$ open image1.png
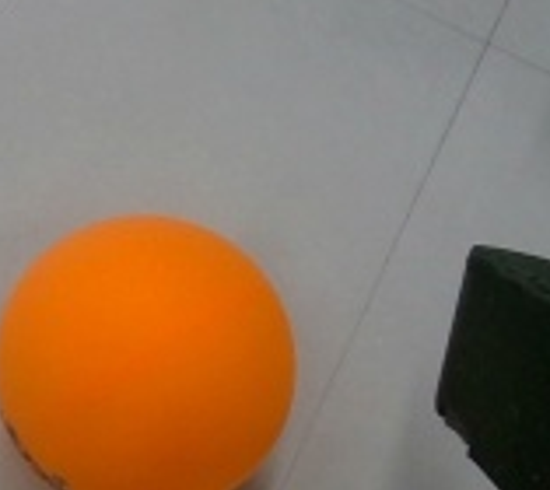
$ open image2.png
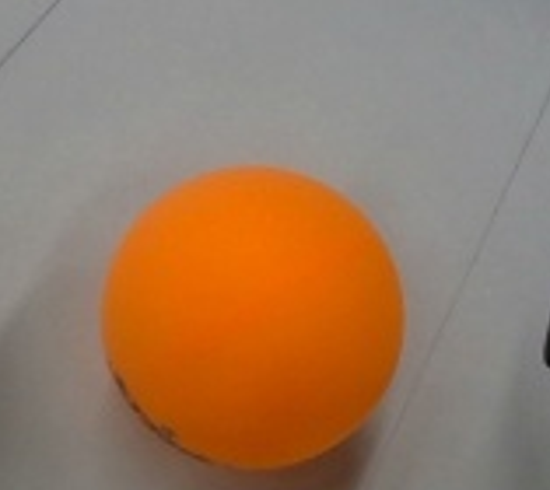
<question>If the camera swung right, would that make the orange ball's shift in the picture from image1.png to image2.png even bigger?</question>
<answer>No.</answer>
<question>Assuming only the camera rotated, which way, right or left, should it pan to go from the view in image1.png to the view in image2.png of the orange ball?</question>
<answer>Left.</answer>
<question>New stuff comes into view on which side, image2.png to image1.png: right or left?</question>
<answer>Right.</answer>
